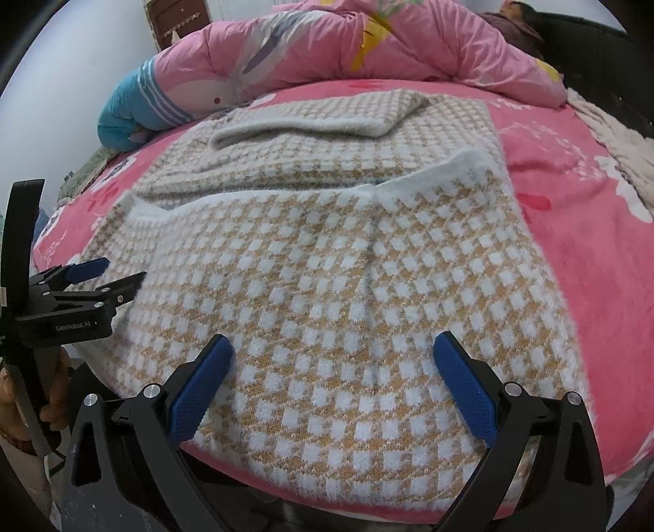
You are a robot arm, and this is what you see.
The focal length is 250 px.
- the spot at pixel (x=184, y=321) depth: 10.8 centimeters
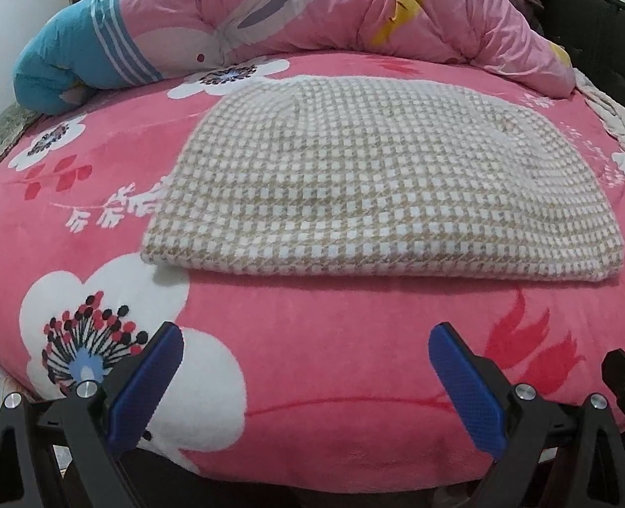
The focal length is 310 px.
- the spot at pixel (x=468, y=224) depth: 19.7 centimeters
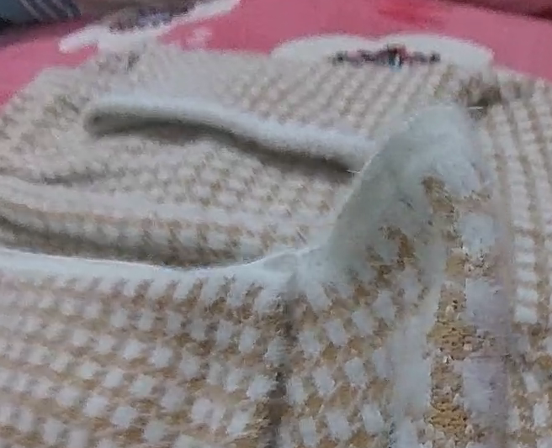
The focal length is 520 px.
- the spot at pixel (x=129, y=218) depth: 23.0 centimeters
